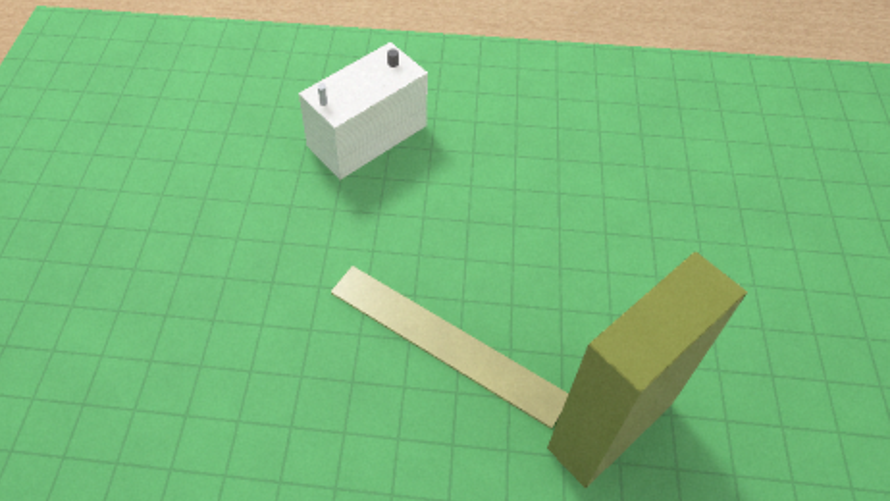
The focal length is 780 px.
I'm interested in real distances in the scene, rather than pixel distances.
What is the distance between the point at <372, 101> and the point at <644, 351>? 344 mm
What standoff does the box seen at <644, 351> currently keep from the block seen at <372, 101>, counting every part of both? 297 mm
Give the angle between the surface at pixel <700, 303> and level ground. 0°
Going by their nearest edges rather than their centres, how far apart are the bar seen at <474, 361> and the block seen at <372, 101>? 98 mm
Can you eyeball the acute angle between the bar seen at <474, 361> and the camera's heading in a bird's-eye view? 61°
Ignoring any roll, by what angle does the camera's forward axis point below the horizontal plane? 57°
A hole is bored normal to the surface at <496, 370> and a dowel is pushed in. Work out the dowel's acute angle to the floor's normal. 0°
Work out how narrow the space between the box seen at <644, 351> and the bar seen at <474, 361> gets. 8 mm
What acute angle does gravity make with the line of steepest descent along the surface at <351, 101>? 90°
